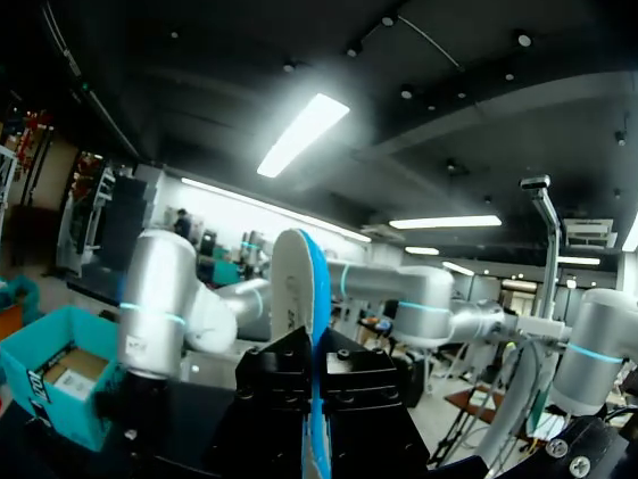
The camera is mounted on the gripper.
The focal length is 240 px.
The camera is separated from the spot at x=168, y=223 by 4.8 m.
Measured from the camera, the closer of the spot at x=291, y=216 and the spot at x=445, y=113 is the spot at x=445, y=113.
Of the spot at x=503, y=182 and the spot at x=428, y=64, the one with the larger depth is the spot at x=503, y=182.
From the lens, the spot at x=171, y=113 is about 3.6 m away.
